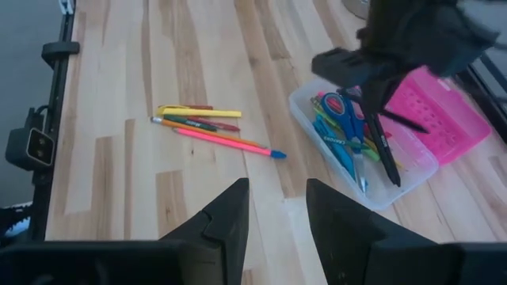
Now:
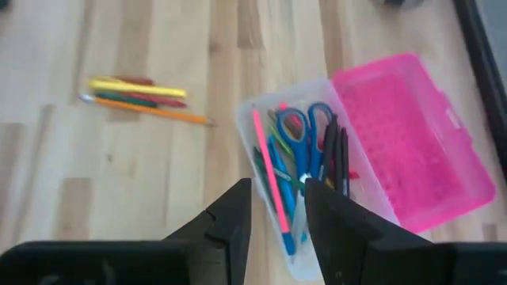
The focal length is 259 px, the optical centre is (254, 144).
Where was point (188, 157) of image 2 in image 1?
[256, 141]
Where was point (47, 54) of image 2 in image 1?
[119, 81]
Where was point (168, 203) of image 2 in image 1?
[249, 179]
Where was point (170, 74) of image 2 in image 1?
[224, 83]
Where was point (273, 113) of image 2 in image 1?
[314, 99]
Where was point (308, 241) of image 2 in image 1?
[368, 186]
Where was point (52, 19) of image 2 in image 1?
[117, 55]
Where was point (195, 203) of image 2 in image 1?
[271, 175]
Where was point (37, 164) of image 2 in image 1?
[131, 165]
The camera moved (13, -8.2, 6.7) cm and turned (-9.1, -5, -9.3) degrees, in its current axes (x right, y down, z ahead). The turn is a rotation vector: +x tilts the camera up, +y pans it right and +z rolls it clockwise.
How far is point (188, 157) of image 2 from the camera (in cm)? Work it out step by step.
In image 1: (256, 141)
Lens distortion: small
Corrected for the turn = (256, 141) rotated by (9.1, 5, 9.3) degrees = (283, 102)
Parallax in x = 283 − 188 = 95 px
Pixels from centre = 283 − 254 = 29 px
Depth = (focal length × move right − pixels from centre × move ahead) / parallax = (259 × 13 − 29 × 6.7) / 95 = (3367 − 194.3) / 95 = 3172.7 / 95 = 33.4 cm
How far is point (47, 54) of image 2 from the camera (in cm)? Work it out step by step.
In image 1: (119, 81)
Lens distortion: small
Corrected for the turn = (119, 81) rotated by (9.1, 5, 9.3) degrees = (155, 19)
Parallax in x = 155 − 47 = 108 px
Pixels from centre = 155 − 254 = -99 px
Depth = (focal length × move right − pixels from centre × move ahead) / parallax = (259 × 13 − (-99) × 6.7) / 108 = (3367 − (-663.3)) / 108 = 4030.3 / 108 = 37.3 cm
